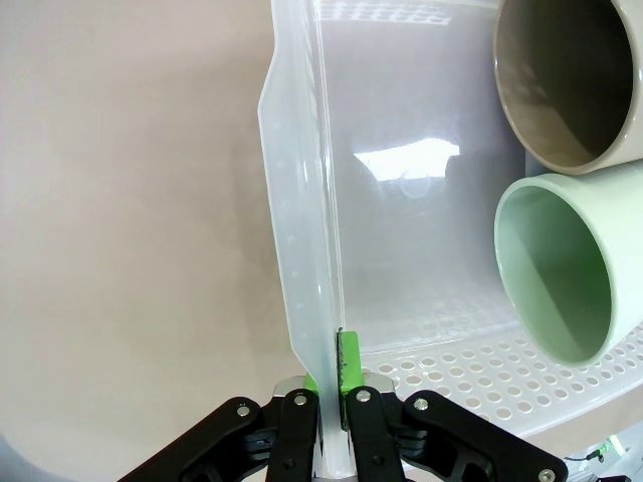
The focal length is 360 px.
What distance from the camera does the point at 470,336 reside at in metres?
0.220

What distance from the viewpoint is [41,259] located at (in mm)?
173

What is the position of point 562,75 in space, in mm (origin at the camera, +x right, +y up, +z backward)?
(139, 97, -154)

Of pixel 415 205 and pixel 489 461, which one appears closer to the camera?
pixel 489 461

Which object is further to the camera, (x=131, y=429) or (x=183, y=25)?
(x=131, y=429)

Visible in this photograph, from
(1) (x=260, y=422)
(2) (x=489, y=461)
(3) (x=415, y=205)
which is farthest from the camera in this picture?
(3) (x=415, y=205)

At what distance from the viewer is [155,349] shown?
0.656ft

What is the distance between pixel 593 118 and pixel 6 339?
402 mm

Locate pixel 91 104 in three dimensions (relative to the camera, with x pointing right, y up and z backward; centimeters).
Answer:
(-11.3, 7.3, -15.1)

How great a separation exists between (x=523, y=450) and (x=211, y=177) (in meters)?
0.168

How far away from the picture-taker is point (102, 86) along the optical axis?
0.149 metres

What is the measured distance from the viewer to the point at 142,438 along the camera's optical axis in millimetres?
223

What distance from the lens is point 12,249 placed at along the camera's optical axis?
0.548 feet

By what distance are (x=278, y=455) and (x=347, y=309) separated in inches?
5.16

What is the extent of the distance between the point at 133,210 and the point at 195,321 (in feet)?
0.234

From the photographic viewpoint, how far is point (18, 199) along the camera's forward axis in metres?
0.159

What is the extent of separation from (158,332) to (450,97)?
0.210m

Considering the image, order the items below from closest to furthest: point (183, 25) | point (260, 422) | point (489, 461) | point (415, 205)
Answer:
point (489, 461), point (260, 422), point (183, 25), point (415, 205)

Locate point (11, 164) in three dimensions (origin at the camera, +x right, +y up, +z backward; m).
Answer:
(-0.172, 0.048, -0.152)

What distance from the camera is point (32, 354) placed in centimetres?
19.2

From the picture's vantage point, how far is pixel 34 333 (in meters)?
0.187

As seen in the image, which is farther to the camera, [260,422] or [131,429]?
[131,429]

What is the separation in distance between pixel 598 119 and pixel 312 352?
0.200 meters
